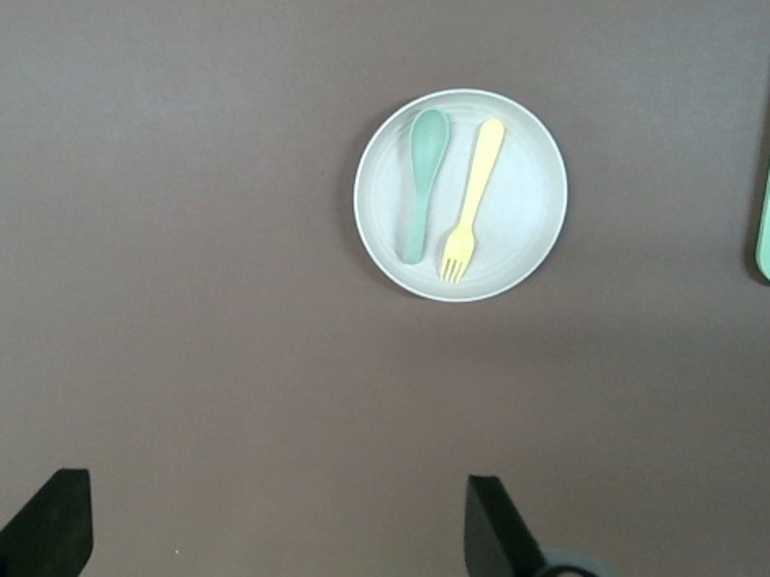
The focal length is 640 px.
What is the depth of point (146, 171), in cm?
62.8
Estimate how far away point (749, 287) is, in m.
0.62
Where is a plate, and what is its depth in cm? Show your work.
Location: (461, 195)
Edge pixels: (351, 195), (569, 195)
Apparent span = 569 − 351 = 218 px
Actual span ≈ 20.7 cm
Depth = focal length × actual span / apparent span = 640 × 20.7 / 218 = 60.8 cm
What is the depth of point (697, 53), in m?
0.59
